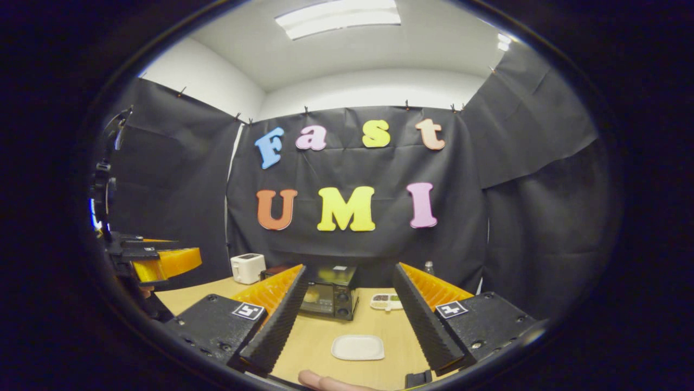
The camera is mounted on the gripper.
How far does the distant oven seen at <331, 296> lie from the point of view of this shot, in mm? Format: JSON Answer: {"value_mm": 538}
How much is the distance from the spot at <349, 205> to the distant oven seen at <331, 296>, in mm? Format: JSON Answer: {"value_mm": 640}
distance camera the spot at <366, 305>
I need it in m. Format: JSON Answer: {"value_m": 0.612}
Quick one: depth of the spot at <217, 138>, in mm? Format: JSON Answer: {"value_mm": 938}
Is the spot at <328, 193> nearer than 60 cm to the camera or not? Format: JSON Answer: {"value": false}
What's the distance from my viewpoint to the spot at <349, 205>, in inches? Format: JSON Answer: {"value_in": 41.9}
